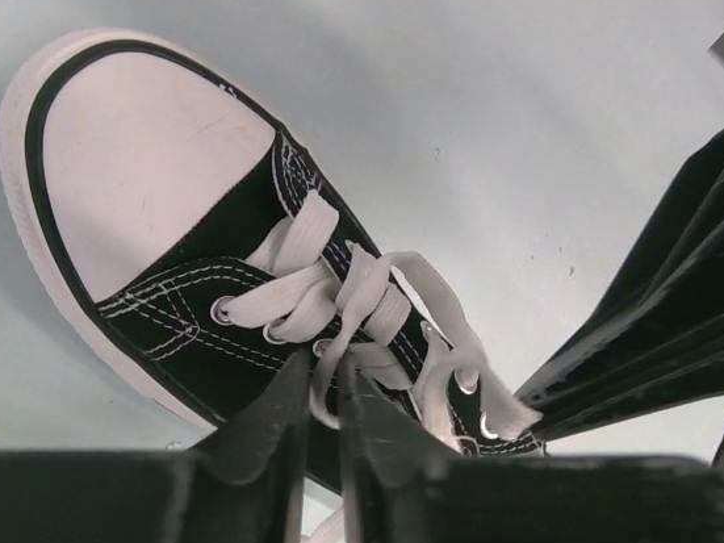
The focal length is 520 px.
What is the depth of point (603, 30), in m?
0.257
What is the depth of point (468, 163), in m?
0.226
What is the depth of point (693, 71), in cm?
29.1
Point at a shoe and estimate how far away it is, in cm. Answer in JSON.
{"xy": [187, 234], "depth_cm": 13.4}
